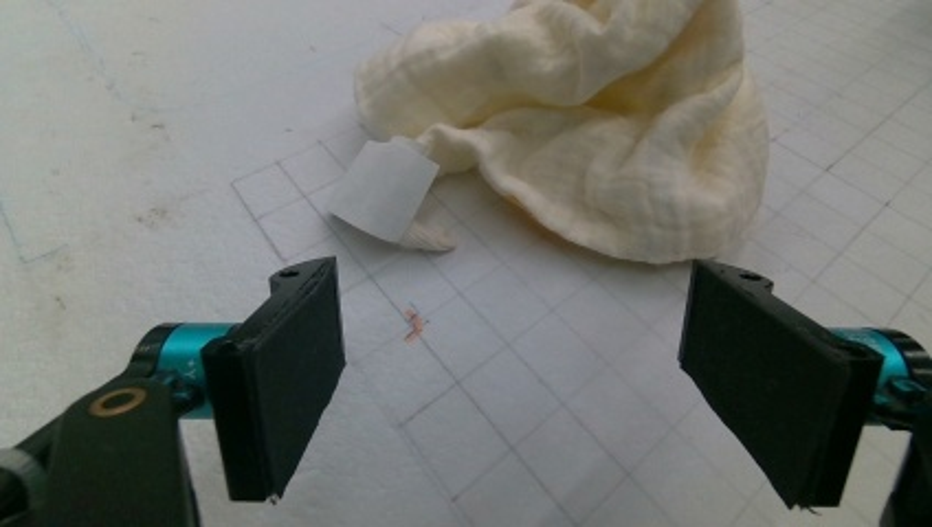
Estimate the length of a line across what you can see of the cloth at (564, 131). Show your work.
Real size ≈ 14.5 cm
Endpoints: (370, 131), (766, 131)
Size in pixels = 766 - 370 = 396 px
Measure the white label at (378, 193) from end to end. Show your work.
Real size ≈ 3.5 cm
Endpoints: (362, 228), (405, 139)
Size in pixels = √((405 - 362)² + (228 - 139)²) = 99 px
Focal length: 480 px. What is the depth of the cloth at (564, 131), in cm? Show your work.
Depth = focal length × real size / size in pixels = 480 × 14.5 / 396 = 17.6 cm
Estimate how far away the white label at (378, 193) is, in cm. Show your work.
Depth = focal length × real size / size in pixels = 480 × 3.5 / 99 = 17.0 cm
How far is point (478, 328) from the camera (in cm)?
15.0
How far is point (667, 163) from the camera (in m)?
0.151
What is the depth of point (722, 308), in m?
0.087
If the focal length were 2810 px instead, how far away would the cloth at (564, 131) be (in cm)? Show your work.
Depth = focal length × real size / size in pixels = 2810 × 14.5 / 396 = 102.9 cm
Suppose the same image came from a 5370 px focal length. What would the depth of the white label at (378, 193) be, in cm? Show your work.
Depth = focal length × real size / size in pixels = 5370 × 3.5 / 99 = 189.8 cm
